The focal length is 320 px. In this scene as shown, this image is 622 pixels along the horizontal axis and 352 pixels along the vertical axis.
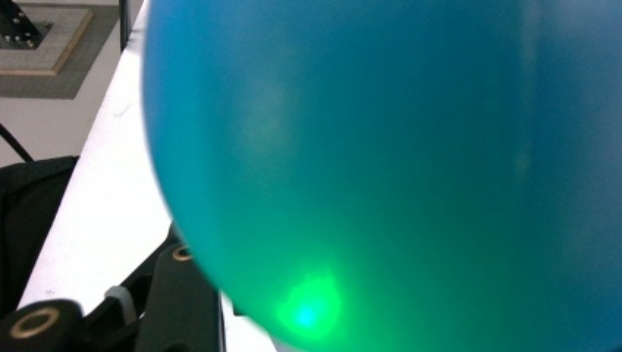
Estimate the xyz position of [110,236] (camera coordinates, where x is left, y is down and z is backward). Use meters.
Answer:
(0.142, 0.044, -0.225)

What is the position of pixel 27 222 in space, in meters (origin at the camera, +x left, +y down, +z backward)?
(0.293, 0.048, -0.327)

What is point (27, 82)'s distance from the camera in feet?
4.855

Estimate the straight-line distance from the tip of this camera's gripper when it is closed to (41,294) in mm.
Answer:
215

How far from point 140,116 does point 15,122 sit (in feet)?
5.039

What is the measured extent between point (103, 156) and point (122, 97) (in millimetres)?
68

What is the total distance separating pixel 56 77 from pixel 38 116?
0.855 ft

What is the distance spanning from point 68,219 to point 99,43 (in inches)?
72.33

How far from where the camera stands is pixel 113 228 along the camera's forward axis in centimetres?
22.9

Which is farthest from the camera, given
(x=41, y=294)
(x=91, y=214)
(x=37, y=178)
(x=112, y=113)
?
(x=37, y=178)

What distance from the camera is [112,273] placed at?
211 millimetres

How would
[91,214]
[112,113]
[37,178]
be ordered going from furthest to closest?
[37,178] > [112,113] > [91,214]

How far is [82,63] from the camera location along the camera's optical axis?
1561 mm

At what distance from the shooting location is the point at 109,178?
0.252 m

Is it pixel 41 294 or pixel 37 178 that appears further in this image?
pixel 37 178

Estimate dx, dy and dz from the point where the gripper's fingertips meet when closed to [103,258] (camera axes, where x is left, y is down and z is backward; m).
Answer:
(0.150, 0.050, -0.104)

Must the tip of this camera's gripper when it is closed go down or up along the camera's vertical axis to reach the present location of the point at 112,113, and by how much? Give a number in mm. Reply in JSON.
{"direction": "up", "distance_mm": 63}

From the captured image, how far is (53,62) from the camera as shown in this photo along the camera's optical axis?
61.37 inches

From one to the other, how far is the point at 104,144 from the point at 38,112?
1.520 metres

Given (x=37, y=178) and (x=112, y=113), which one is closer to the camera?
(x=112, y=113)

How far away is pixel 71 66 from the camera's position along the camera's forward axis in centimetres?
154.7

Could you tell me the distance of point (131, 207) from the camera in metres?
0.238

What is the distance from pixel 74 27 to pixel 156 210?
2.062 metres

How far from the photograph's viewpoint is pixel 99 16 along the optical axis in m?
1.774

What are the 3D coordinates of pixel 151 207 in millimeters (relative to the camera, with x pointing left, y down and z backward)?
(119, 24, -238)
